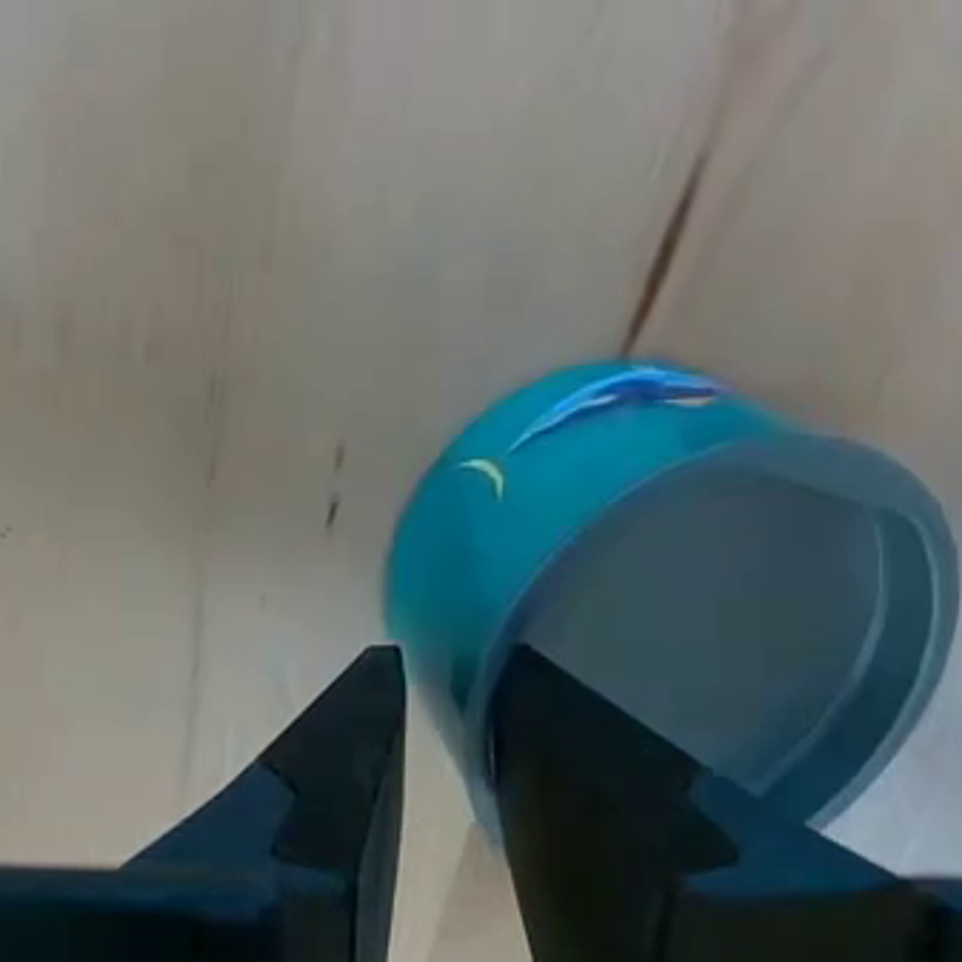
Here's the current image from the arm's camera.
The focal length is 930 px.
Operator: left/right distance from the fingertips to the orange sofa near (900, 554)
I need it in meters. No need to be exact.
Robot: No orange sofa in view.
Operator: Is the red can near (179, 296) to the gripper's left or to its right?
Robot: No red can visible.
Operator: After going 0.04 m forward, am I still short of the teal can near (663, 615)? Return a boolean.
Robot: False
